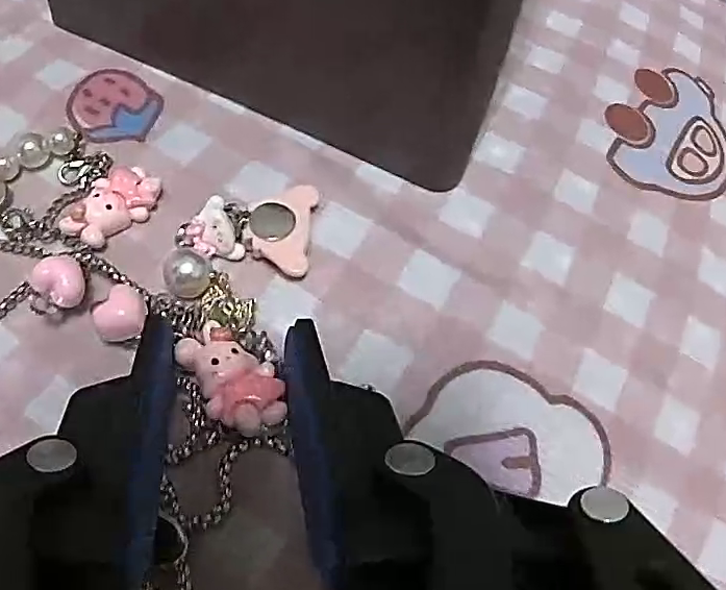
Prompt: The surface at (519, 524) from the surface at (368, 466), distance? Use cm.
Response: Estimated: 2.3 cm.

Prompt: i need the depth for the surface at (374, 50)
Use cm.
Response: About 13.4 cm from the camera.

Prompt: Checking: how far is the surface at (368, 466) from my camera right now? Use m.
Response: I'd estimate 0.088 m.

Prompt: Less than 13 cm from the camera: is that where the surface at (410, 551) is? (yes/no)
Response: Yes.

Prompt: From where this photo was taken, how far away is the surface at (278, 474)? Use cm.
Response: Maybe 12.5 cm.

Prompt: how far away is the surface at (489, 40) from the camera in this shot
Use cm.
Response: It's about 12.1 cm away.

